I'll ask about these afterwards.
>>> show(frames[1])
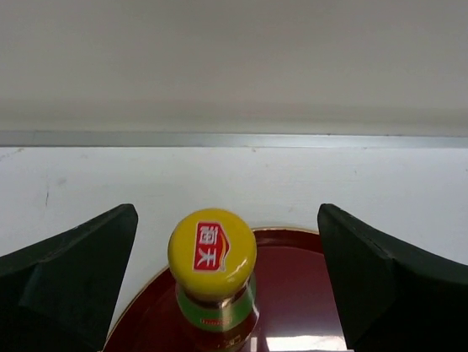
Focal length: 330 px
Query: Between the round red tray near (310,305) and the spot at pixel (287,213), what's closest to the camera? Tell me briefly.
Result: Should be the round red tray near (310,305).
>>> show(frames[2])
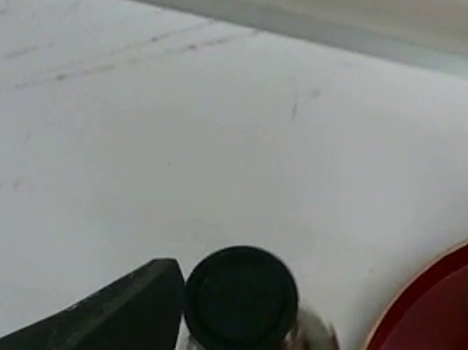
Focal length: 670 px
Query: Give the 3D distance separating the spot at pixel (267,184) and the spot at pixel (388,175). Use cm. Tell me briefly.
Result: Around 8.7 cm, point to point.
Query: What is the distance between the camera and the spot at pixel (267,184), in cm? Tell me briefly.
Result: About 47.1 cm.
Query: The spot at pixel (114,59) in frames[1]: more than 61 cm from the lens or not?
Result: no
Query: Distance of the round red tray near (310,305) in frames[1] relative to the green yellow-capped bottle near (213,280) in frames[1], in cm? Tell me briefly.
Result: It comes to 20.6 cm.
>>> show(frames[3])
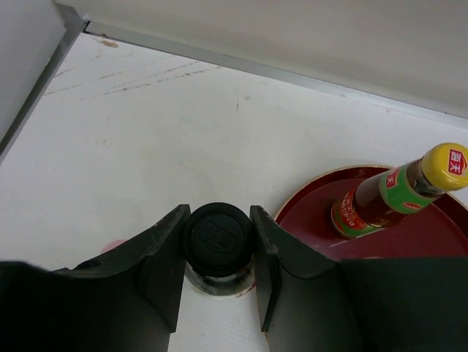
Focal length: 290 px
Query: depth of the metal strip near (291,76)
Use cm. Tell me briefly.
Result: Maybe 45.4 cm.
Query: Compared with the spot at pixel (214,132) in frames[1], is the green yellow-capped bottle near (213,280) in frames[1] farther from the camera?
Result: no
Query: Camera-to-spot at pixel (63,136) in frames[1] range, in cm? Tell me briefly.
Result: About 39.2 cm.
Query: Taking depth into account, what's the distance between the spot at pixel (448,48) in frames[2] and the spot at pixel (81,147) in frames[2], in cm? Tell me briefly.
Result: They're about 29.1 cm apart.
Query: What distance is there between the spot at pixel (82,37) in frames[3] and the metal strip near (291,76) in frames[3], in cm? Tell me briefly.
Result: 35.4 cm or so.
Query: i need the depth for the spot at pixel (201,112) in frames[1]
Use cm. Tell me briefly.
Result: Looks like 38.7 cm.
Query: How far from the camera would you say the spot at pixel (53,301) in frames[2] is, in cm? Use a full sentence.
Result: The camera is 44.5 cm from the spot at pixel (53,301) in frames[2].
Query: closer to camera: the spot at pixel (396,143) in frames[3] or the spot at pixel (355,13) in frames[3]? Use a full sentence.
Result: The spot at pixel (355,13) in frames[3] is nearer the lens.
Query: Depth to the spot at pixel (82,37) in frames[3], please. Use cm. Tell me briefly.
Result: About 47.3 cm.
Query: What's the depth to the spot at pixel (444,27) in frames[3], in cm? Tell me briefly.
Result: Its depth is about 33.2 cm.
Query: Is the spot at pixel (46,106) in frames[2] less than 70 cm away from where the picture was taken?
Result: yes
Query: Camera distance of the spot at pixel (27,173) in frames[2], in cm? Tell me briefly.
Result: Somewhere near 49.0 cm.
